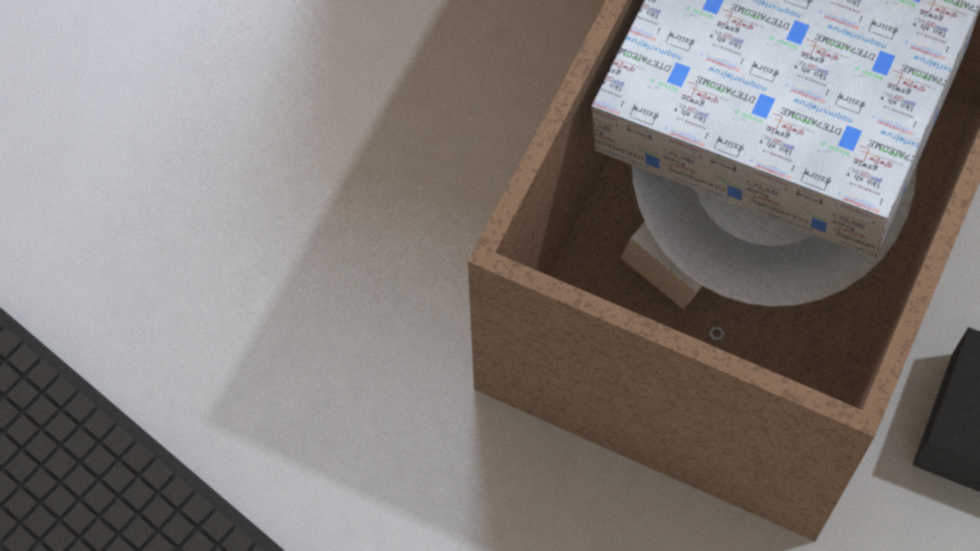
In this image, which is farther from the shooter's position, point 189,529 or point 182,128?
point 182,128

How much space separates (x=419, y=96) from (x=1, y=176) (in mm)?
321

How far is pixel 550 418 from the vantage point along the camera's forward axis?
50.05 inches

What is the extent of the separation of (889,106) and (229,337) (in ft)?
1.63

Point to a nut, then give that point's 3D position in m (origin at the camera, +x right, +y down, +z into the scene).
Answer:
(719,331), at (0.165, 0.040, 1.304)

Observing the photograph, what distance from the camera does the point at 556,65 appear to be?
1.40m

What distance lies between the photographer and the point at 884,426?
4.196 feet

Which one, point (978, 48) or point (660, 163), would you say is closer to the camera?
point (660, 163)

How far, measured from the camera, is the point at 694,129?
1.13 meters

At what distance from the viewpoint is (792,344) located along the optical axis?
1302 millimetres

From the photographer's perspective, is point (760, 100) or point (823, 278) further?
point (823, 278)

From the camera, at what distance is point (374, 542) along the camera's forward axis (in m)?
1.25

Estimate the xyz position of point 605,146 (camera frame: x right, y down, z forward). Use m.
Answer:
(0.075, -0.084, 1.187)

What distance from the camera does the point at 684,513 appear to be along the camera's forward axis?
1255 millimetres

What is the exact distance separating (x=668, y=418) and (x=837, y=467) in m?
0.12

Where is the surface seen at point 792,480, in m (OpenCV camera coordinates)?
(0.194, 0.131, 1.164)

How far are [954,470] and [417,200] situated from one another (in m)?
0.43

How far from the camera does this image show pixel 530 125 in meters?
1.38
